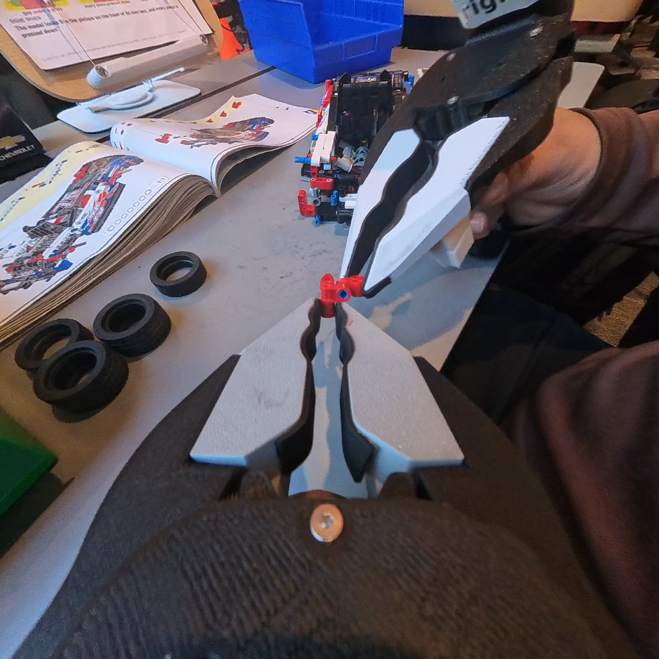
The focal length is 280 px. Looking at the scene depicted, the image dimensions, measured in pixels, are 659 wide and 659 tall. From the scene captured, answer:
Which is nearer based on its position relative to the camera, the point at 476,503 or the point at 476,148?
the point at 476,503

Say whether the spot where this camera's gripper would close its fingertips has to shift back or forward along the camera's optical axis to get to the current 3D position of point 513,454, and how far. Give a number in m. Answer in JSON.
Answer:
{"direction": "back", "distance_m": 0.087}

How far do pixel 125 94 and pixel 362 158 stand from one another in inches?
22.46

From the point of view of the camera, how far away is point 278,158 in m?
0.36

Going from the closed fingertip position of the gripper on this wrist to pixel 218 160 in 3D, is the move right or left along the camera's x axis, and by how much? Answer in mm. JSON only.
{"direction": "left", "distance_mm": 120}

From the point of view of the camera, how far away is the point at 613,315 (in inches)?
38.37

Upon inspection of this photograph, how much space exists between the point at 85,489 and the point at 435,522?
19.4cm

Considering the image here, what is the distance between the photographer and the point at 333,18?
64.1cm

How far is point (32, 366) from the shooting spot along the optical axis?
0.18 meters

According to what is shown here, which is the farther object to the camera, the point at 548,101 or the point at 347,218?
the point at 347,218

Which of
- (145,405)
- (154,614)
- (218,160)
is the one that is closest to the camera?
(154,614)

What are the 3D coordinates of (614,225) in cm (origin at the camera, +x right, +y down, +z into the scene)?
(20.8, -7.6, 20.2)

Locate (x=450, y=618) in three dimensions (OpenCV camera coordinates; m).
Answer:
(0.017, 0.041, 0.040)

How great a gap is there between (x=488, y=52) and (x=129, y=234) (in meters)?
0.30

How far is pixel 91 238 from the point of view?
25.3 centimetres

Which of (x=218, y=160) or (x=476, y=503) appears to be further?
(x=218, y=160)

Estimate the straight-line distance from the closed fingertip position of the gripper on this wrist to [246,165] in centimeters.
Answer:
30.5

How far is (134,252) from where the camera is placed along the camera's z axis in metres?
0.27

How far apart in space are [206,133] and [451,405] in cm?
43.6

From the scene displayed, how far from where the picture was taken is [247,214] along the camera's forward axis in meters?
0.30

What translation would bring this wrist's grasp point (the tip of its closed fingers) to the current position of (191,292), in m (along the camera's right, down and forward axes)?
(-0.117, -0.017, 0.082)

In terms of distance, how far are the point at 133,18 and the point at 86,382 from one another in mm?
561

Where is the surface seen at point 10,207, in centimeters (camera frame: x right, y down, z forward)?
(-34.5, -13.2, 29.9)

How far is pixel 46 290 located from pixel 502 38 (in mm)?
350

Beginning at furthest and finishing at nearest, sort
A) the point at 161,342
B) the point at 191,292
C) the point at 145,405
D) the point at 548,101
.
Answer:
the point at 191,292
the point at 161,342
the point at 145,405
the point at 548,101

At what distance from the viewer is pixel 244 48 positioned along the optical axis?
1.91 meters

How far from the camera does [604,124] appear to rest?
168 mm
